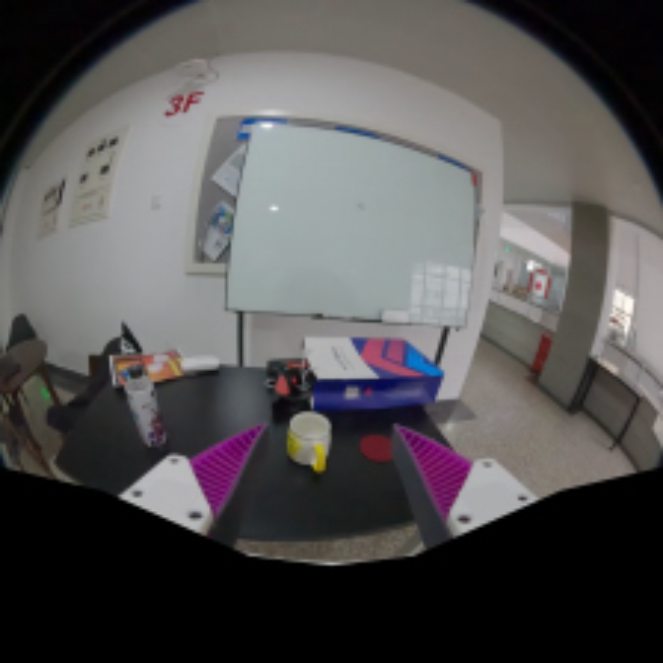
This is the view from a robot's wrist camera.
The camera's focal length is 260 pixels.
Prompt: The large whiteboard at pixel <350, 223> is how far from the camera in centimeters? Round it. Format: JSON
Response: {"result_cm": 107}

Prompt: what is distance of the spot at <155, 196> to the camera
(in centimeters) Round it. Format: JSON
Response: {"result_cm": 115}

